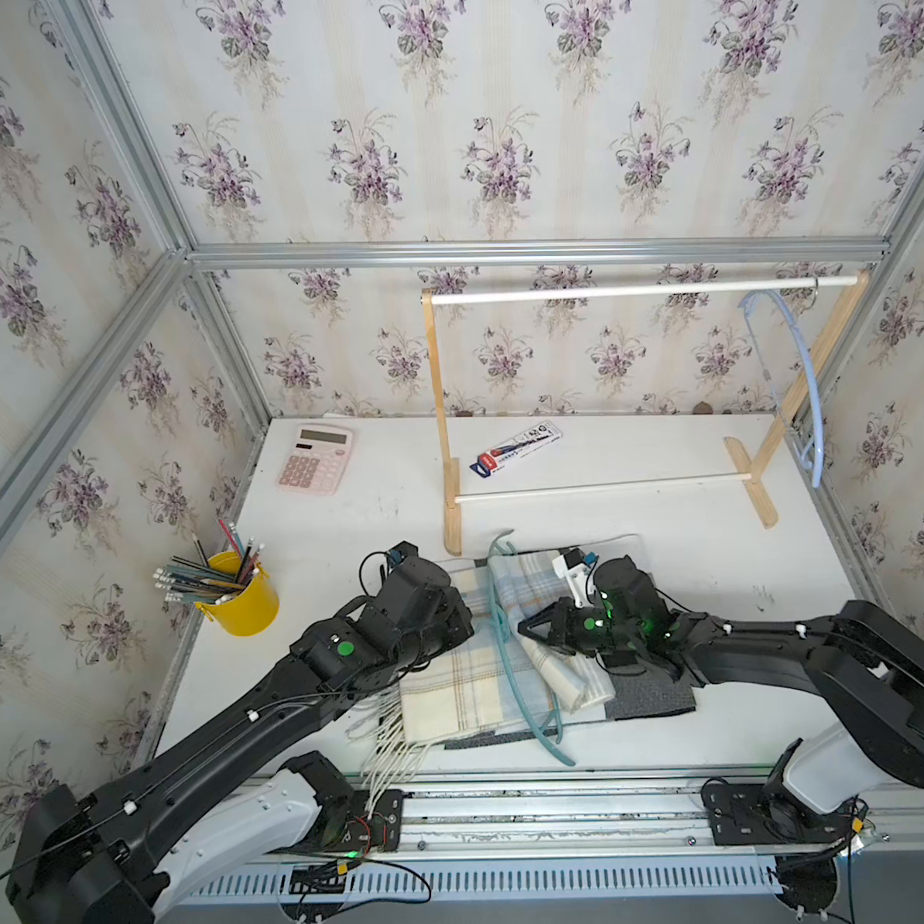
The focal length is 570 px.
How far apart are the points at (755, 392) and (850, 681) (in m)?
0.895
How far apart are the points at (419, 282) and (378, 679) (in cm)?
73.6
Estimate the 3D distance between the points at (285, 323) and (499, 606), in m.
0.693
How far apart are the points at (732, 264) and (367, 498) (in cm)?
80.7
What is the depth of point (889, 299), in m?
1.000
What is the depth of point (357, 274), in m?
1.039
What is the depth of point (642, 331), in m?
1.132
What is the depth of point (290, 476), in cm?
111.3
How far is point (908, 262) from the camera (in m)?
0.962
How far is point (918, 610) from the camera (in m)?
0.942
